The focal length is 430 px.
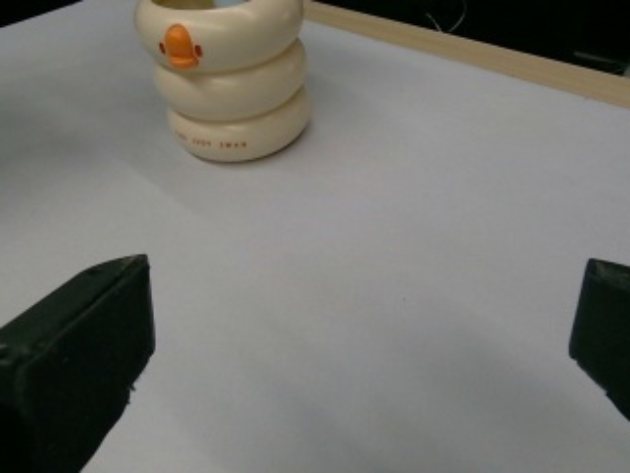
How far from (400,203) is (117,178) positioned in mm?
195

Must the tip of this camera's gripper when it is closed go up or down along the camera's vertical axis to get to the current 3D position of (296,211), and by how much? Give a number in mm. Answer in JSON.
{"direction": "up", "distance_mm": 22}

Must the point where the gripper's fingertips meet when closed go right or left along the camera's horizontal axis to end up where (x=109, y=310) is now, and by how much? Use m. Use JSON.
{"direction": "left", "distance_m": 0.045}

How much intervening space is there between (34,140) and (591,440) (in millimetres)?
406

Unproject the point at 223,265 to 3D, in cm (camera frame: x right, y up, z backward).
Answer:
(-5.1, -1.6, -23.8)

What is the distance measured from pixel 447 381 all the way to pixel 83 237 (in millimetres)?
222

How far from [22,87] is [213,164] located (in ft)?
0.809

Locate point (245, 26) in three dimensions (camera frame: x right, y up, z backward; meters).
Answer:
(-0.038, 0.115, -0.234)

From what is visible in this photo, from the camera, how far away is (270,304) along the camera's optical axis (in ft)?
0.716

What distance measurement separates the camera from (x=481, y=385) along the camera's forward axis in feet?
0.597

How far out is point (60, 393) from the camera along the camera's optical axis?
2.42 inches

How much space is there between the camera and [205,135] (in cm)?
27.8

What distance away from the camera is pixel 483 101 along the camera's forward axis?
1.101 feet

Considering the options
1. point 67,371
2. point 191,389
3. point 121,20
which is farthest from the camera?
point 121,20

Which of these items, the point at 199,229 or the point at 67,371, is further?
the point at 199,229

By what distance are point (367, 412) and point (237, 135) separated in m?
0.184

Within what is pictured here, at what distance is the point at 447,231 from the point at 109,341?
0.674ft

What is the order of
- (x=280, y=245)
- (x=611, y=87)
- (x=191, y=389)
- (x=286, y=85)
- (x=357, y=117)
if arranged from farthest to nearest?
(x=611, y=87), (x=357, y=117), (x=286, y=85), (x=280, y=245), (x=191, y=389)

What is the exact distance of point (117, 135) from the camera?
337 mm

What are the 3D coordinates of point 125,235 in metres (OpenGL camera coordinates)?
(-0.115, 0.001, -0.260)

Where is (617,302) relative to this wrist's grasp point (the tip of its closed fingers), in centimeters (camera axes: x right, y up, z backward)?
(4.2, -0.5, 4.0)

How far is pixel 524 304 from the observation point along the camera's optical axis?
208 mm

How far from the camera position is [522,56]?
0.425 meters

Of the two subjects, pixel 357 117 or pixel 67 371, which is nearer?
pixel 67 371

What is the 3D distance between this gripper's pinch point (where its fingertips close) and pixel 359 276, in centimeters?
11.6

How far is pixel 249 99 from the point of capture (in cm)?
26.1

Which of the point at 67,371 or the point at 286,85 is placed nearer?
the point at 67,371
